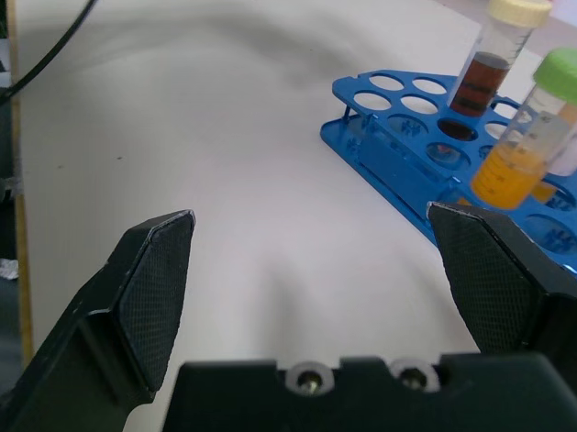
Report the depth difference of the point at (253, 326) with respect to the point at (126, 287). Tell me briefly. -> Estimated 11.3 cm.
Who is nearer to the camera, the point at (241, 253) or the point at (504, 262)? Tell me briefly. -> The point at (504, 262) is closest.
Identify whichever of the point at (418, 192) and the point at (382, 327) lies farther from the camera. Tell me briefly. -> The farther one is the point at (418, 192).
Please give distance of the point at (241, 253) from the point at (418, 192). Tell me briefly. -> Approximately 11.6 cm.
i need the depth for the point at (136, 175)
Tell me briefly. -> 23.2 cm.
